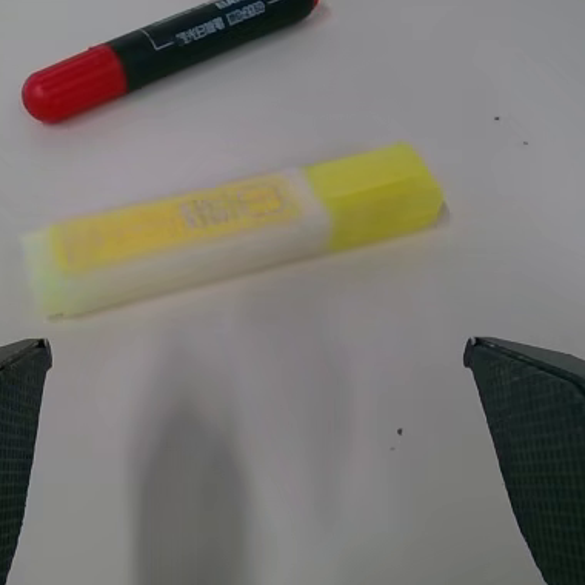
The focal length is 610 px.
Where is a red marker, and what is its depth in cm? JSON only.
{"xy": [168, 43], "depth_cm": 19.2}
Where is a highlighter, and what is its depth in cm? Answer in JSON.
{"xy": [231, 228], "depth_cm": 15.3}
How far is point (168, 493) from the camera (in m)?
0.123
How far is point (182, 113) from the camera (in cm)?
18.9
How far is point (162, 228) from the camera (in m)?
0.153
